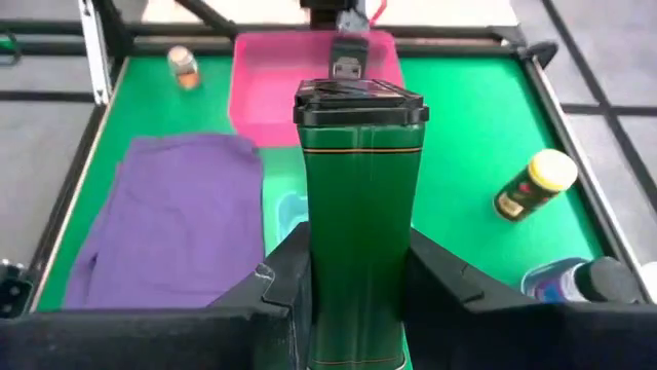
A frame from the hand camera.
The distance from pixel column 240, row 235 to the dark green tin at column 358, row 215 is 37.9 centimeters.
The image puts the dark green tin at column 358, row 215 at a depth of 8.1 centimeters.
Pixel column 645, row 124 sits 170.0 centimeters from the camera.
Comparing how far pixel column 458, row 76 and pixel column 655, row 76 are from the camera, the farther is pixel column 655, row 76.
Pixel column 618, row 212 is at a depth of 143.6 centimeters.
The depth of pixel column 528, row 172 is 39.6 centimeters.
